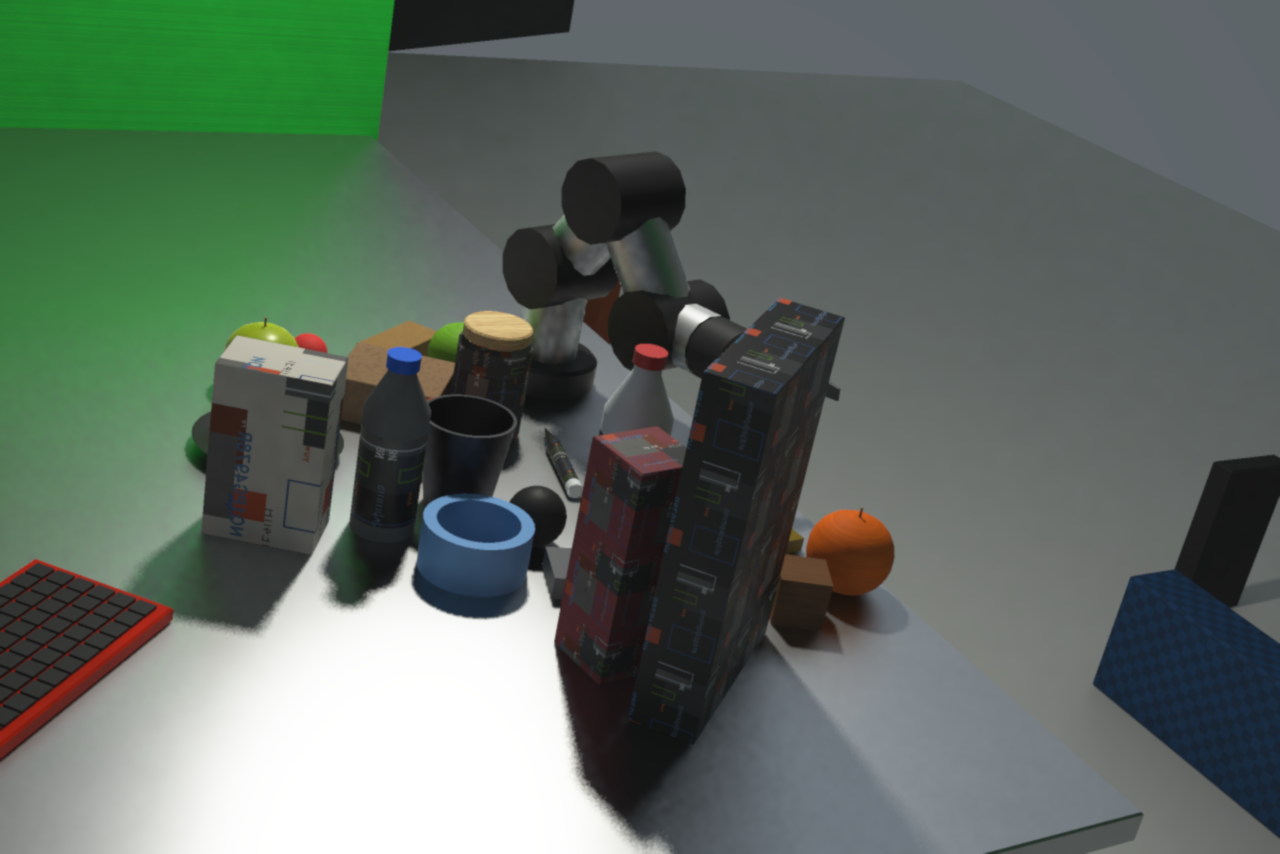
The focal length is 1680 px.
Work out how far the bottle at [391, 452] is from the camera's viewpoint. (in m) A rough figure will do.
1.5 meters
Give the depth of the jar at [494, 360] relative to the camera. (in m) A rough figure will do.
1.7 meters
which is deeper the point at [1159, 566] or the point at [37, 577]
The point at [1159, 566]
